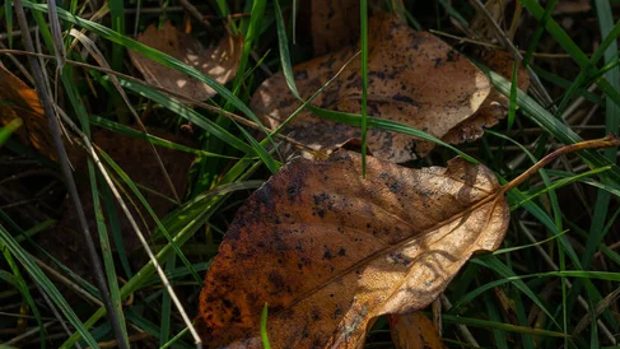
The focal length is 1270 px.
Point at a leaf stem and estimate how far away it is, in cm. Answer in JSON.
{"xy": [562, 152], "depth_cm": 27.3}
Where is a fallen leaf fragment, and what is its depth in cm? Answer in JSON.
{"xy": [340, 259], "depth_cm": 26.7}
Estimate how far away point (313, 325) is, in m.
0.263
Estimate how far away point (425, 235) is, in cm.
27.0
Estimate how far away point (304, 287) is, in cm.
26.5
